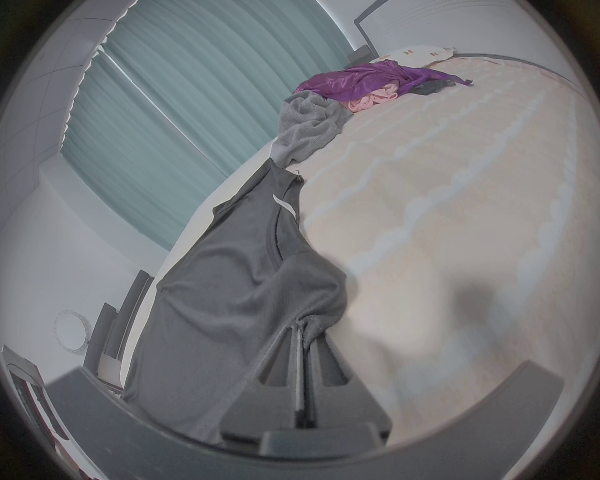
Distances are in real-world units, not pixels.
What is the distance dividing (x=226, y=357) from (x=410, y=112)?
40.2 centimetres

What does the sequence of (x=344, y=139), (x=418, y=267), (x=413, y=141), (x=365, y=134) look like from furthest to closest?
1. (x=344, y=139)
2. (x=365, y=134)
3. (x=413, y=141)
4. (x=418, y=267)

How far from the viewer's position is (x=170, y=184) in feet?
4.884

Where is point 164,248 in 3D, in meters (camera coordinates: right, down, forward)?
(-2.147, 0.137, 2.097)

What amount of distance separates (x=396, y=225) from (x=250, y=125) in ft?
5.310

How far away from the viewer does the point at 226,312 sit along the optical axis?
15.2 cm

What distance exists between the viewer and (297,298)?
0.326 feet

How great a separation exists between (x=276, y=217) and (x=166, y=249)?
2843 mm

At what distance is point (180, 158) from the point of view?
1.329 m

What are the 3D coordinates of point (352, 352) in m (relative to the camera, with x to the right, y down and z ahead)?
(0.029, 0.063, 0.077)

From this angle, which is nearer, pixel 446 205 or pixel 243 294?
pixel 446 205

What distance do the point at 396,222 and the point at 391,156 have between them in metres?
0.096

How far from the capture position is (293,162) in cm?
32.0

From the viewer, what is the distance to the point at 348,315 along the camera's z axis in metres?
0.091

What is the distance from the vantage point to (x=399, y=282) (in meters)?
0.084

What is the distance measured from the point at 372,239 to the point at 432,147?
0.124 meters

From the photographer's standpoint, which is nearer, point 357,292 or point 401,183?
point 357,292

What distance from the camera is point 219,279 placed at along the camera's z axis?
0.202 meters

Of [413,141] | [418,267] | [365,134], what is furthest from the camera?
[365,134]

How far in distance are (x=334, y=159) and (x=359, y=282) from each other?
0.190 meters

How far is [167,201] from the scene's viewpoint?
1621mm

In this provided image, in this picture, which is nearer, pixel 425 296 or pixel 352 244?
pixel 425 296

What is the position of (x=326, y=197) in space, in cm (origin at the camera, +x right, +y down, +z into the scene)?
(3.0, -4.7, 17.7)
